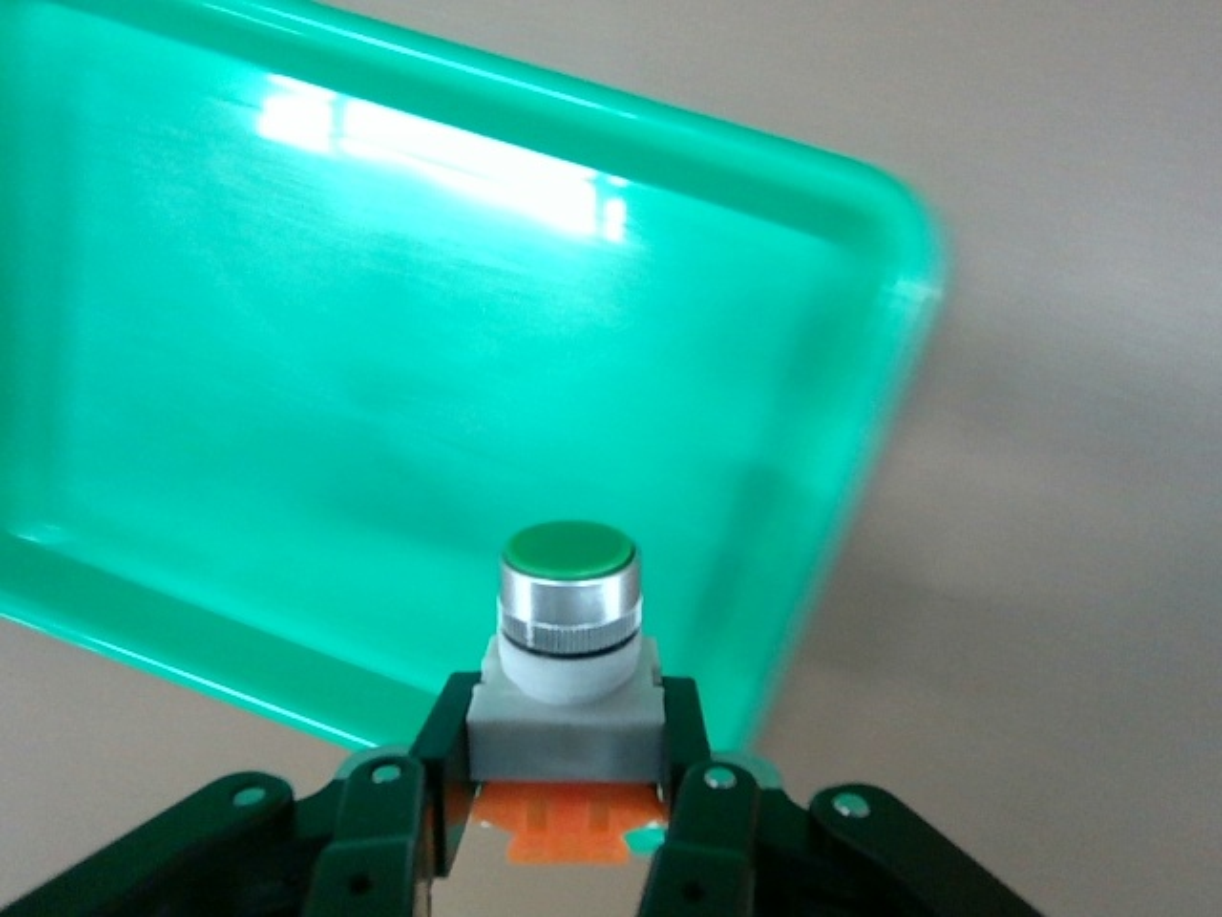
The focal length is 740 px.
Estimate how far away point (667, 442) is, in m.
0.259
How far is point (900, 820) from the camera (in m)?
0.106
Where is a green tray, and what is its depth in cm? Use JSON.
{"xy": [371, 297], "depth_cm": 26.1}
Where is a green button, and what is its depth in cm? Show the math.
Position in the image: (554, 549)
Edges: (505, 551), (632, 551)
Apparent span = 632 - 505 = 127 px
Actual span ≈ 2.4 cm
Depth = focal length × actual span / apparent span = 740 × 2.4 / 127 = 14.0 cm
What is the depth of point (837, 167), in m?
0.205
